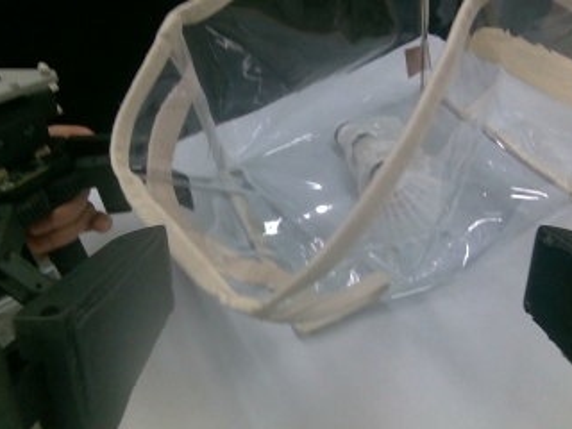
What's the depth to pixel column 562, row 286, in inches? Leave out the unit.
3.1
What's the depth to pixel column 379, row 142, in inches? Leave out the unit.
13.1
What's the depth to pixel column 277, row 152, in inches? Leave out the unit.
15.8
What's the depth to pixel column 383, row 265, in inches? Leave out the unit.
11.3
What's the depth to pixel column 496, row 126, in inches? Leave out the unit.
13.8
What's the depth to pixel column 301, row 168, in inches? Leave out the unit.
14.8
